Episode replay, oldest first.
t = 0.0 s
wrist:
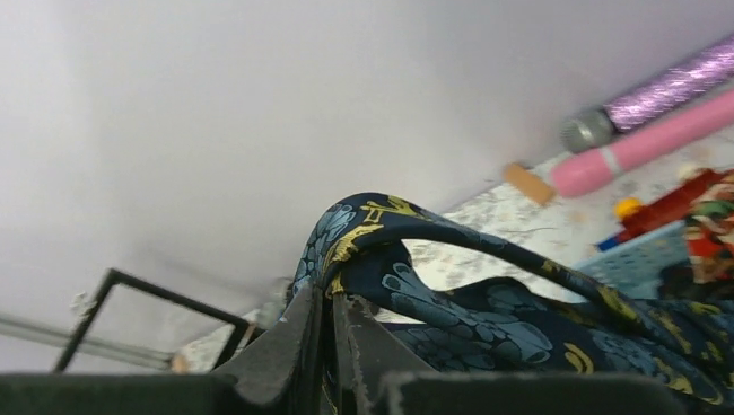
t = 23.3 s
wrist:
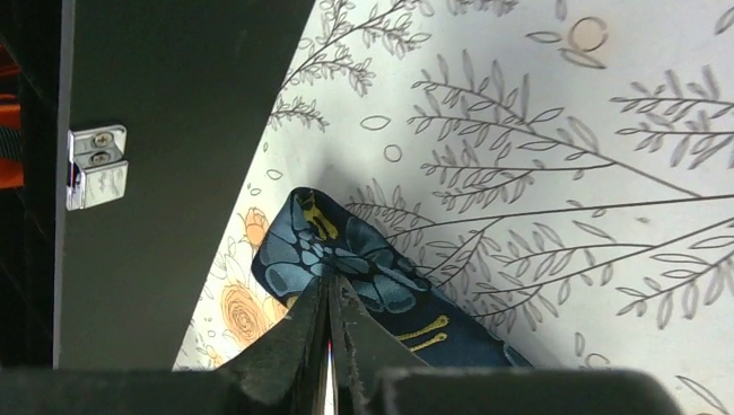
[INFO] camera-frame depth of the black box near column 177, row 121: 151 millimetres
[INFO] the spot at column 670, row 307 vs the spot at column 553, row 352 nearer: the spot at column 670, row 307
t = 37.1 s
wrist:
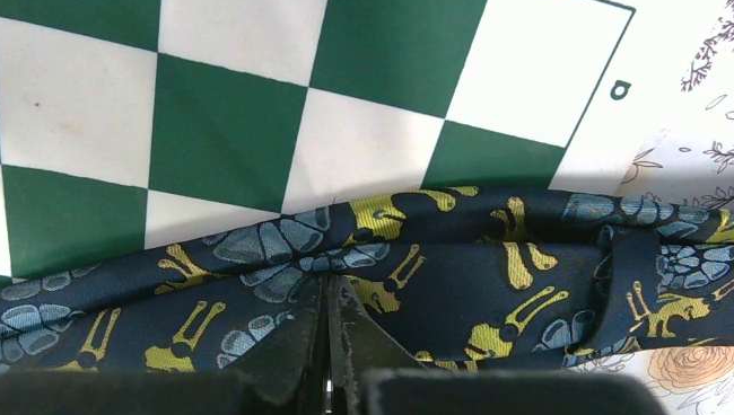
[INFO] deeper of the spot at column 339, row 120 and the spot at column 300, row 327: the spot at column 339, row 120
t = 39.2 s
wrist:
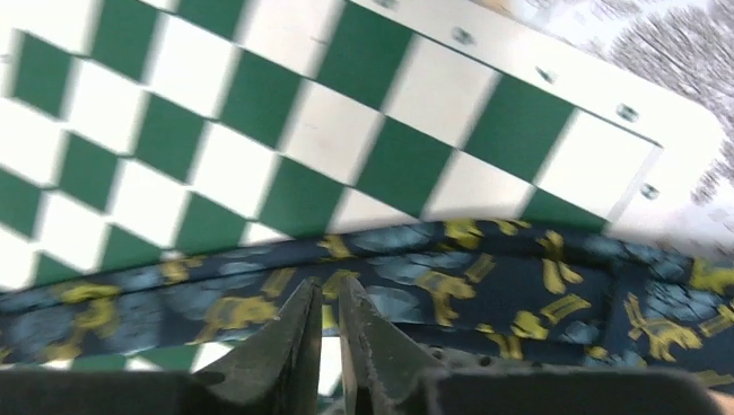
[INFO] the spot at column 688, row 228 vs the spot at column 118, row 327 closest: the spot at column 688, row 228
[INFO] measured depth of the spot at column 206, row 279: 249 millimetres
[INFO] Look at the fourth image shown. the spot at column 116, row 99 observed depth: 237 millimetres
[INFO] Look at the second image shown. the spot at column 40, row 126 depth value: 203 millimetres
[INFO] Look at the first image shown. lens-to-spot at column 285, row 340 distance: 92 millimetres
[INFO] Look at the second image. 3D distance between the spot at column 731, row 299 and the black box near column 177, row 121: 152 millimetres
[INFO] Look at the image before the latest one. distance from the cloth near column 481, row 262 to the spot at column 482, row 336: 22 millimetres
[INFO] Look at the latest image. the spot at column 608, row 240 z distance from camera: 216 millimetres
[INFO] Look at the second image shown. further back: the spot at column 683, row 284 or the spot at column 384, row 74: the spot at column 384, row 74
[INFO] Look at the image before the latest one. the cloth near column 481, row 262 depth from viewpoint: 139 millimetres
